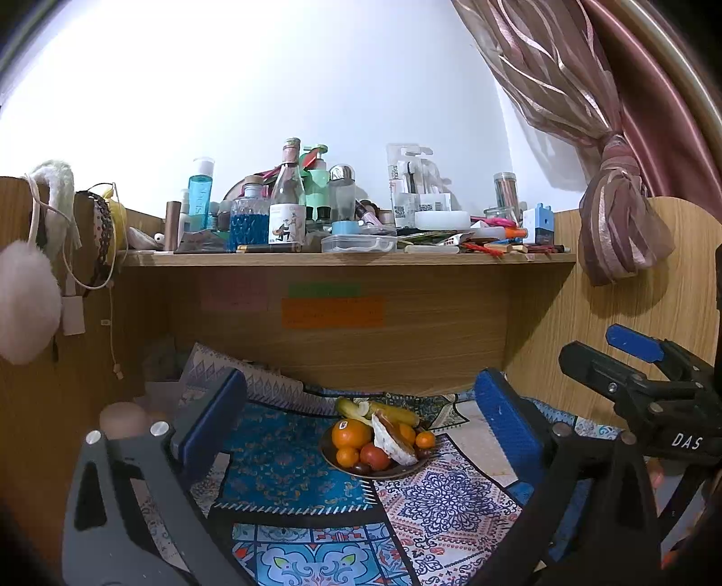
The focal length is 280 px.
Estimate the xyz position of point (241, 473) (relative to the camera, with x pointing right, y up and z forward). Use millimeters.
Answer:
(-187, -286, 335)

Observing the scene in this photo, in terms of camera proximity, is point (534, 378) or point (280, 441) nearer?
point (280, 441)

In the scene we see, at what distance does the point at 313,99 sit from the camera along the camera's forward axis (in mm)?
512

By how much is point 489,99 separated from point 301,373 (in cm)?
85.0

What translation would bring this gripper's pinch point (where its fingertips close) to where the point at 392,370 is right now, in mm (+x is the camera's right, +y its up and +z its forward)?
(68, -137, 449)

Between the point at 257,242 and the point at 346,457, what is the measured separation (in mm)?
337

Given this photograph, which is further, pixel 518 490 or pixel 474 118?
pixel 474 118

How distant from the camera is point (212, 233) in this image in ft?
1.11

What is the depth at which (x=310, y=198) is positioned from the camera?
45.1cm

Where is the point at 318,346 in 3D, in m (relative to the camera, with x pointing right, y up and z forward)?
(-0.087, -0.114, 0.551)

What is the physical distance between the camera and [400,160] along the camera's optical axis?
49.5 cm

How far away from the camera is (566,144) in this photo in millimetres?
402

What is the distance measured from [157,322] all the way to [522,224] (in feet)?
2.48

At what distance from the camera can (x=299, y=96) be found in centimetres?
50.6

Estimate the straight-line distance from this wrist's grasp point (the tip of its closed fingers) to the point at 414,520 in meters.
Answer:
0.30

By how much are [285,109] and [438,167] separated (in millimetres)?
370

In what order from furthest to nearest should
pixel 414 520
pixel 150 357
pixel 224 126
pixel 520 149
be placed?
pixel 520 149 → pixel 224 126 → pixel 150 357 → pixel 414 520

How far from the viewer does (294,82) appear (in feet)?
1.64

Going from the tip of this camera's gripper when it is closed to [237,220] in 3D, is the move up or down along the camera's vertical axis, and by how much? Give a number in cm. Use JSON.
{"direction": "up", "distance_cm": 13.0}

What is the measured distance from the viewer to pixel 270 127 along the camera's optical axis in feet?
1.66

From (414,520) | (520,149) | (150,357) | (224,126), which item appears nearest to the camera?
(414,520)

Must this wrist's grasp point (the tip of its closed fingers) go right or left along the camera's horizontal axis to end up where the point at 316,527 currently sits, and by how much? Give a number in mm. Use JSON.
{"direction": "left", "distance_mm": 55}

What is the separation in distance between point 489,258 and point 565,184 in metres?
0.31

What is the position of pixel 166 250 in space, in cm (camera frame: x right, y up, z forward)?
(-26.1, 5.4, 30.4)

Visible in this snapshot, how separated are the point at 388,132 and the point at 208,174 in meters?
0.39

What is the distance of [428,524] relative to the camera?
0.25 m

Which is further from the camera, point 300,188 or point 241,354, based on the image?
point 241,354
